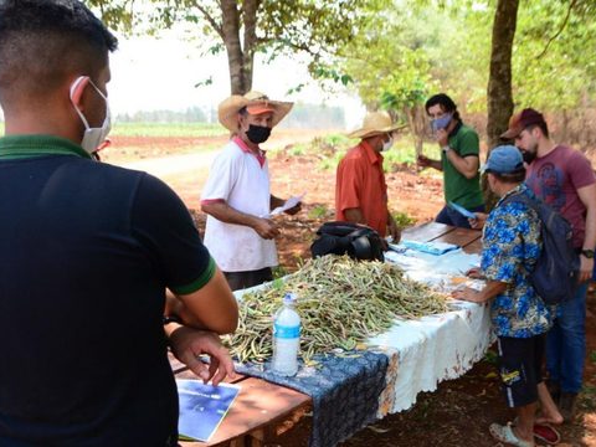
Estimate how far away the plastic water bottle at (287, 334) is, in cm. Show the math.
Opposite edges: (288, 292), (284, 376)
Physical size ~ 32.4 cm
Size in pixels = sqrt((288 - 284)**2 + (376 - 292)**2) = 84 px
Focal length ~ 570 px
Depth = focal length * physical size / size in pixels = 570 * 32.4 / 84 = 219.9 cm
